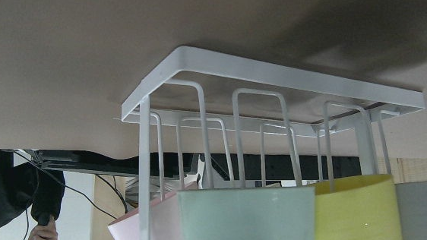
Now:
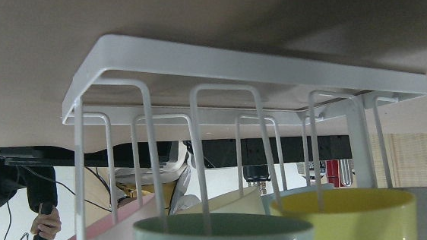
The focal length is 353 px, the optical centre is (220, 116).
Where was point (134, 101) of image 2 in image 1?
[178, 106]
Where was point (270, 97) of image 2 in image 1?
[290, 108]
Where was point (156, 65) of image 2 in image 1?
[214, 69]
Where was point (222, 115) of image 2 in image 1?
[248, 123]
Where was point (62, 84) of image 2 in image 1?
[131, 86]
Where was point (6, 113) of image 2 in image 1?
[72, 112]
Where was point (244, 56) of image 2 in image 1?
[276, 67]
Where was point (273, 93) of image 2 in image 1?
[294, 103]
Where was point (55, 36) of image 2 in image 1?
[146, 46]
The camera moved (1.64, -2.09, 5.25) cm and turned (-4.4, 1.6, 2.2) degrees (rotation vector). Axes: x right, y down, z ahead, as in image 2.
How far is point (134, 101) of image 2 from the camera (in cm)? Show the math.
Same point in image 1: (178, 106)
Lens distortion: small
With the camera's turn undone = (178, 106) rotated by (4.4, -1.6, -2.2) degrees = (167, 81)
Shift in x = 167 - 134 = 33 px
Pixels from centre = 167 - 220 = -53 px
Depth = (focal length * move right - pixels from centre * move ahead) / shift = (353 * 1.64 - (-53) * 5.25) / 33 = (578.92 - (-278.25)) / 33 = 857.17 / 33 = 26.0 cm
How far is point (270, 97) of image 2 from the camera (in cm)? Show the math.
Same point in image 1: (290, 108)
Lens distortion: small
With the camera's turn undone = (290, 108) rotated by (4.4, -1.6, -2.2) degrees = (279, 78)
Shift in y = 78 - 97 = -19 px
Pixels from centre = 78 - 116 = -38 px
Depth = (focal length * move down - pixels from centre * move ahead) / shift = (353 * (-2.09) - (-38) * 5.25) / (-19) = (-737.77 - (-199.5)) / (-19) = -538.27 / (-19) = 28.3 cm
